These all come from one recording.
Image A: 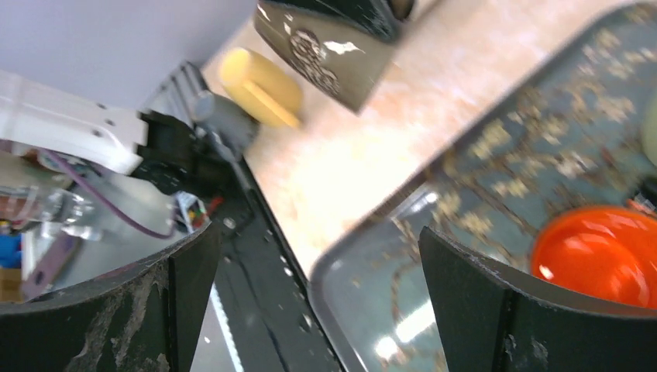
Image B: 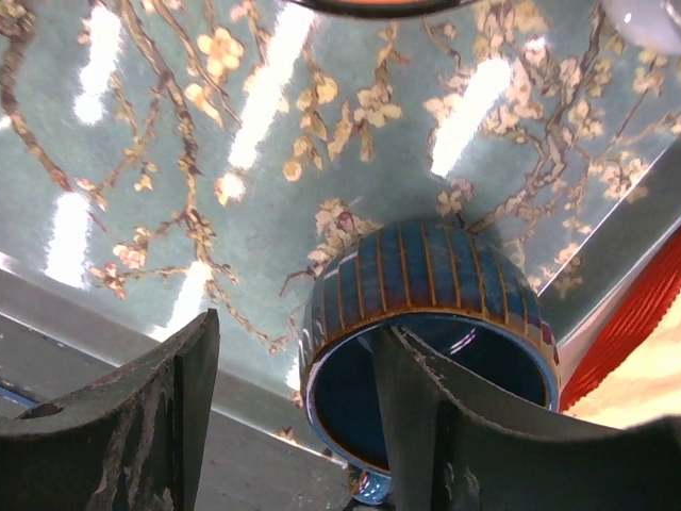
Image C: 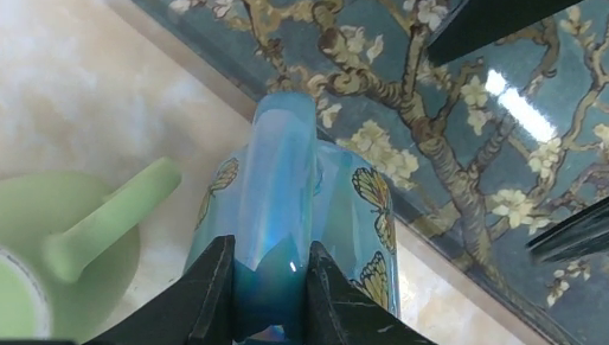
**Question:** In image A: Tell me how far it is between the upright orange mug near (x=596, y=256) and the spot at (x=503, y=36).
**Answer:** That's roughly 25.4 centimeters.

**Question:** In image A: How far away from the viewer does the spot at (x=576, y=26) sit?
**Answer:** Looks like 34.3 centimeters.

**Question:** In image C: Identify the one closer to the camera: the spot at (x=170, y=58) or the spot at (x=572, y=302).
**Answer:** The spot at (x=170, y=58) is closer.

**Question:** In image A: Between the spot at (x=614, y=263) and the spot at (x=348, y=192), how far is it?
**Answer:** I'd say 26.0 centimeters.

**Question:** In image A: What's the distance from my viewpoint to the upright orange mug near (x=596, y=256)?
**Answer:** It's roughly 27.3 centimeters from the lens.

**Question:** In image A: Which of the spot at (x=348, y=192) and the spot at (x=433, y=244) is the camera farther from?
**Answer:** The spot at (x=348, y=192) sits farther back.

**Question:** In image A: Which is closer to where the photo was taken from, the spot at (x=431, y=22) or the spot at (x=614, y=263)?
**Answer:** Looks like the spot at (x=614, y=263).

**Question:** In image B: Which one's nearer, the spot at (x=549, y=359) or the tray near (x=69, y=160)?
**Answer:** The spot at (x=549, y=359), it seems.

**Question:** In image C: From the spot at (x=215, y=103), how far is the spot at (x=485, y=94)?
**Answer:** About 14.0 centimeters.

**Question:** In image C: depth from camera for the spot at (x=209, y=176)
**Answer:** Looks like 26.2 centimeters.

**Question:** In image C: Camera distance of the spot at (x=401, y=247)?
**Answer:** I'd estimate 28.3 centimeters.

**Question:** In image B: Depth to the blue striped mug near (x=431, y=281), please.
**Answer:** About 13.5 centimeters from the camera.

